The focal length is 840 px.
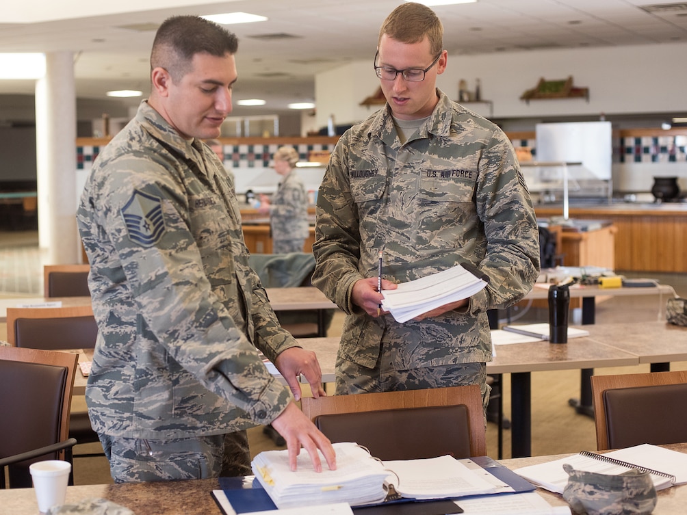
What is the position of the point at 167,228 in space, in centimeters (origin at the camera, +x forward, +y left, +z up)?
(157, 33, 5)

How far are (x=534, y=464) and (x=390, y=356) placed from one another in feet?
1.66

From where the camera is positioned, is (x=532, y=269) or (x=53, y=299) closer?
(x=532, y=269)

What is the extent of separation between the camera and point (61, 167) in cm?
1154

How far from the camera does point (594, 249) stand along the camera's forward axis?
29.7 feet

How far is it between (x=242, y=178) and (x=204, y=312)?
11251 mm

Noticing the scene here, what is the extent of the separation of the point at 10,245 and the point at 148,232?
1822 centimetres

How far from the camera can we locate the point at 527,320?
8.14 metres

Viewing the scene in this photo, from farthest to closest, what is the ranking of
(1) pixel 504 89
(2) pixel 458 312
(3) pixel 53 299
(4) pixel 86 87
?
(4) pixel 86 87 → (1) pixel 504 89 → (3) pixel 53 299 → (2) pixel 458 312

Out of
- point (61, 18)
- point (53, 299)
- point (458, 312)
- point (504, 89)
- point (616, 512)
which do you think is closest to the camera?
point (616, 512)

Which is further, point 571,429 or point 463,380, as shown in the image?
point 571,429

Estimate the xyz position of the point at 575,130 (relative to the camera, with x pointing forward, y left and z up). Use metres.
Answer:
(12.65, -3.49, 1.91)

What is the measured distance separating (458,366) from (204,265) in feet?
2.66

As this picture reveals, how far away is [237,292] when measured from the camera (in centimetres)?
181

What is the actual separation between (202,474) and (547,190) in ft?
37.6

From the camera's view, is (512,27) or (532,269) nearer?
(532,269)

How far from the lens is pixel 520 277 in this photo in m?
2.18

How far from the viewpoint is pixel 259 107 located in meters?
24.5

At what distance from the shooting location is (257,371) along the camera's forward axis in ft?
5.16

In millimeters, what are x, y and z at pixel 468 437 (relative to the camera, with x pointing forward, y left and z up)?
(2055, -305, -439)

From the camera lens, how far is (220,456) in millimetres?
1803

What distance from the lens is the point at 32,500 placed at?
1.68 m

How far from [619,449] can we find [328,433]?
0.76 m
